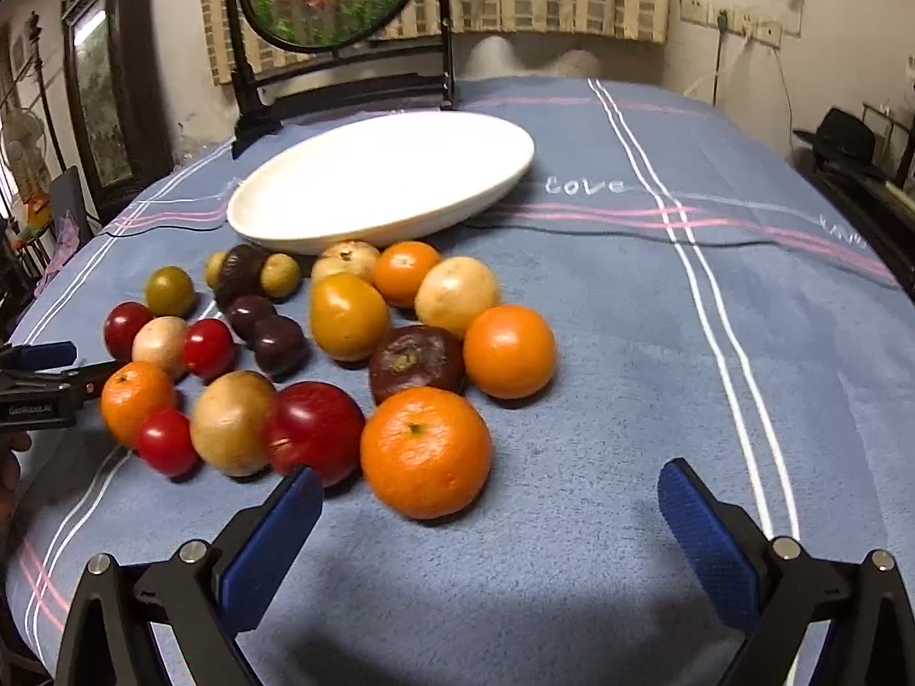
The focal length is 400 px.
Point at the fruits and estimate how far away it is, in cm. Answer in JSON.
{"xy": [326, 347], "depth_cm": 17.3}
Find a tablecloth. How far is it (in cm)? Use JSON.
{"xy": [629, 379], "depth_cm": 17.1}
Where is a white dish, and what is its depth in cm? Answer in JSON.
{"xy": [379, 176], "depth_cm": 32.9}
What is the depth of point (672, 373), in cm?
17.2
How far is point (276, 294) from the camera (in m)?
0.217
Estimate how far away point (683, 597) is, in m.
0.105
